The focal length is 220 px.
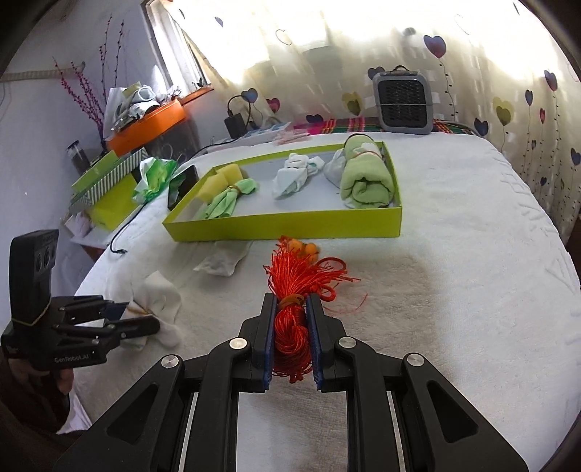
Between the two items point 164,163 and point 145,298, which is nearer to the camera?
point 145,298

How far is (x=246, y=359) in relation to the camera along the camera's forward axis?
7.4cm

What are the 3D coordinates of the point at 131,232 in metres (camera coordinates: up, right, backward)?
(0.023, -0.322, -0.374)

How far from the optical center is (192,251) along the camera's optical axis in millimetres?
257

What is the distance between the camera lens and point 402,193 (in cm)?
22.5

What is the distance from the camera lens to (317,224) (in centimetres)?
19.5

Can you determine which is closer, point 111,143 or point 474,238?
point 474,238

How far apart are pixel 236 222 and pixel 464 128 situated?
1.801 feet

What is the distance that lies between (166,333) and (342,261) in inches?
6.74

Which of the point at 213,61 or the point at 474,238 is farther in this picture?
the point at 213,61

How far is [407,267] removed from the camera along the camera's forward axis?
0.159 metres

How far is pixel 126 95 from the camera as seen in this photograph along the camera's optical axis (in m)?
0.449

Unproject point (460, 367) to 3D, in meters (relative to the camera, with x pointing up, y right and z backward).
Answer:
(-0.078, 0.107, -0.092)

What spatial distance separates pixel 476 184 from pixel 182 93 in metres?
0.891

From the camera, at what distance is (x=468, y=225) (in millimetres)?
165

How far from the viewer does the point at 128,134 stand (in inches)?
19.14

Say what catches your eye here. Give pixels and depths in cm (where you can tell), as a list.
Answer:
- green tray [283,227]: 20.7 cm
- rolled green towel [367,180]: 19.6 cm
- red string tassel [294,291]
- orange beads [303,249]

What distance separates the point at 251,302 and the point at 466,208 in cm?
23.7
